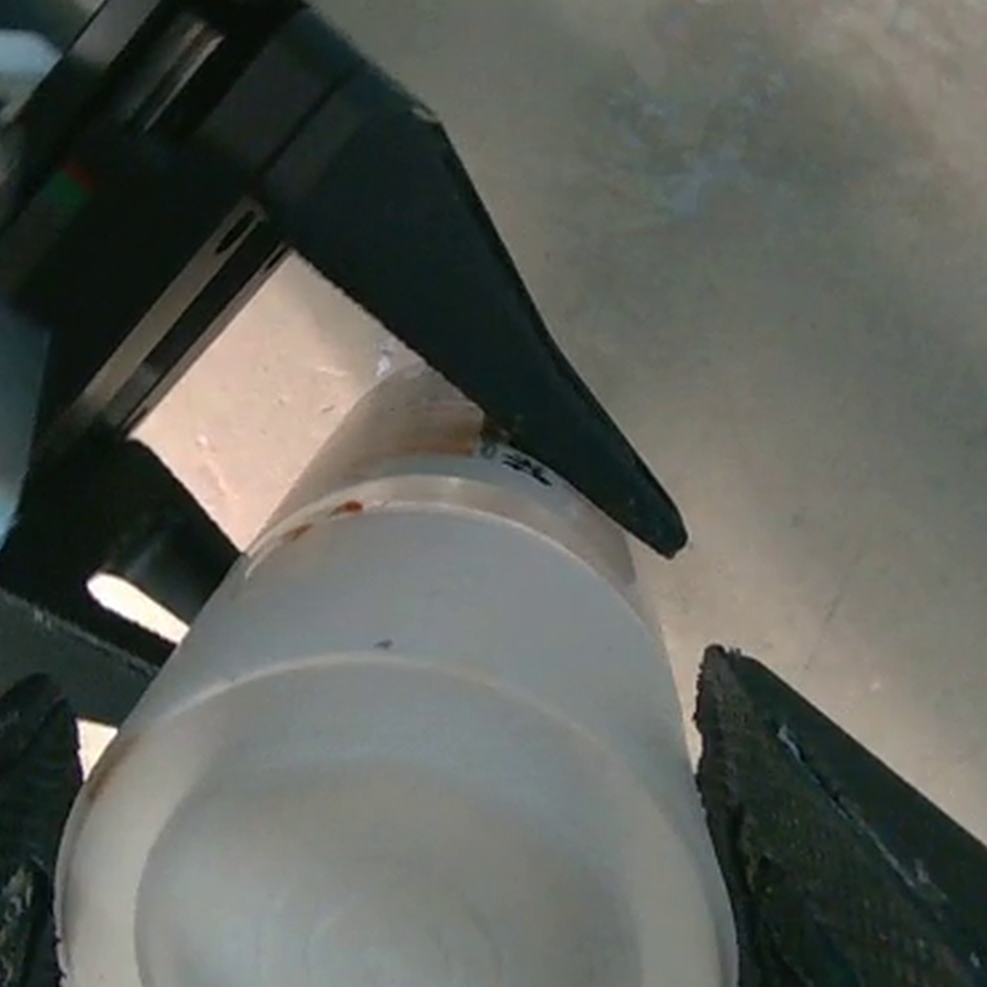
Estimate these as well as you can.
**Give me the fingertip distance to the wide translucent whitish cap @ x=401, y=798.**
It measures 0.9 inches.

